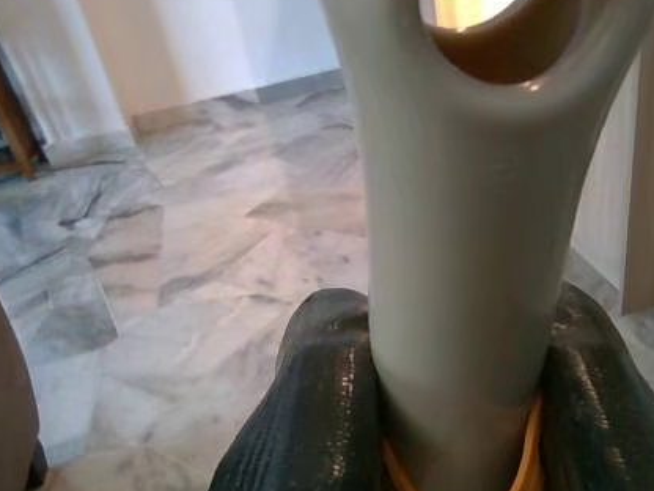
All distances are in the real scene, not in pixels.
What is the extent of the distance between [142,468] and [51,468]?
17.5 centimetres

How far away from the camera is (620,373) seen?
6.6 cm

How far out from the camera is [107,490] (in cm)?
109.8

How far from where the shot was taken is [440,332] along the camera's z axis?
0.063 meters

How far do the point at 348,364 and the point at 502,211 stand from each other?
0.023 meters

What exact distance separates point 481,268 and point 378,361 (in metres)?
0.018

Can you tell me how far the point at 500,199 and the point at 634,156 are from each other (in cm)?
109.2

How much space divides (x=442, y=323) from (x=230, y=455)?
0.025 m

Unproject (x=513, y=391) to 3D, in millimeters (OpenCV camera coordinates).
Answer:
(20, 16, 67)

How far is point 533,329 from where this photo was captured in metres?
0.065

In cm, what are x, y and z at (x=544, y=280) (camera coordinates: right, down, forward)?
(2.2, 0.4, 6.3)

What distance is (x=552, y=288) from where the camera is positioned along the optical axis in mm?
65

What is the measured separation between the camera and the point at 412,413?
0.070 m

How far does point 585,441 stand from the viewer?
60 mm

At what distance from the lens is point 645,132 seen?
0.999 m

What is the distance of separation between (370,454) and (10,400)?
1.101m

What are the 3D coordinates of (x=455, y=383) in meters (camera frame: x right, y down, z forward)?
(0.013, 0.014, 0.066)

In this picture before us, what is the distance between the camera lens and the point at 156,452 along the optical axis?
114.9 cm
